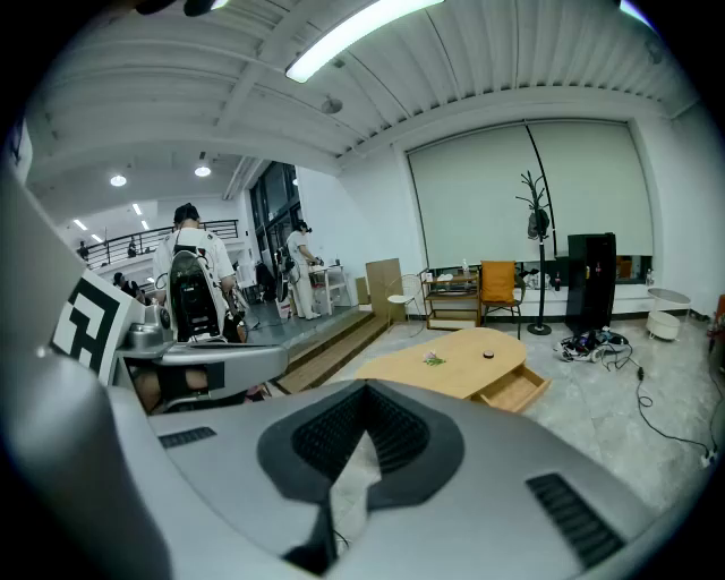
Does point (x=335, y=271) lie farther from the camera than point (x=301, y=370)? yep
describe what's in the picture A fisheye view over grey robot hardware shows a white-walled room with a low wooden table, an orange chair, a coat stand and a black cabinet, with people in white on a raised area to the left.
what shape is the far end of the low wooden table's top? The far end of the tabletop is rounded.
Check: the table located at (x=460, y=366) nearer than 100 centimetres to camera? yep
